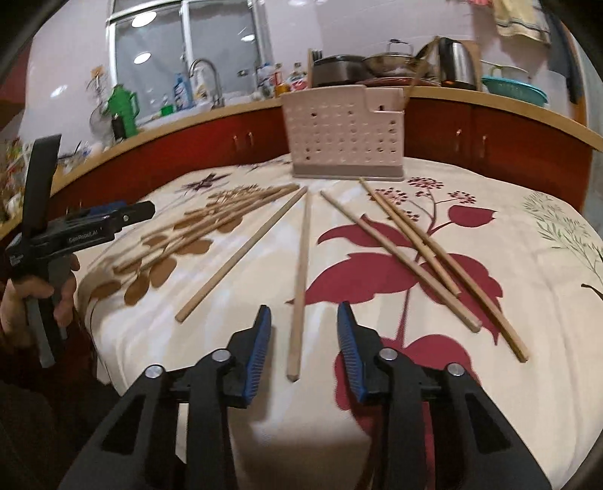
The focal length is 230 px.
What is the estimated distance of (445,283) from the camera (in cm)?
14.0

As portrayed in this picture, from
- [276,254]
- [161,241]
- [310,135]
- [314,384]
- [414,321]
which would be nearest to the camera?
[314,384]

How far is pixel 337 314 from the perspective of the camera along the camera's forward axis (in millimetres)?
138

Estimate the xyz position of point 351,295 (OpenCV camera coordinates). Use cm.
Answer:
(3.2, 2.7, 14.9)

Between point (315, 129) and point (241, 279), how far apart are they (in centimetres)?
25.4

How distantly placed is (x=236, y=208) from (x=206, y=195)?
0.117m

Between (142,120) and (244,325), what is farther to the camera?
(142,120)

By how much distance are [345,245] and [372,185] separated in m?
0.157

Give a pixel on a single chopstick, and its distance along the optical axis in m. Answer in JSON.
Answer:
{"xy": [300, 279], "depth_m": 0.169}

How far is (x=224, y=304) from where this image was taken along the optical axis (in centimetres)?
15.6

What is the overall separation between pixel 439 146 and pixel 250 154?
0.699 m

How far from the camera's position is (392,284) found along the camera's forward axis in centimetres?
15.1

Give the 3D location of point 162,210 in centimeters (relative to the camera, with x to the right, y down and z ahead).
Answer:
(-25.7, -8.0, 36.2)

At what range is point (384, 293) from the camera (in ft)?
0.478

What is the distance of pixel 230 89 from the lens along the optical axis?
1249mm

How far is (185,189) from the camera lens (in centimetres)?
45.6

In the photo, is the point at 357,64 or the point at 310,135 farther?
the point at 357,64

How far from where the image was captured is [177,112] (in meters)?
1.029
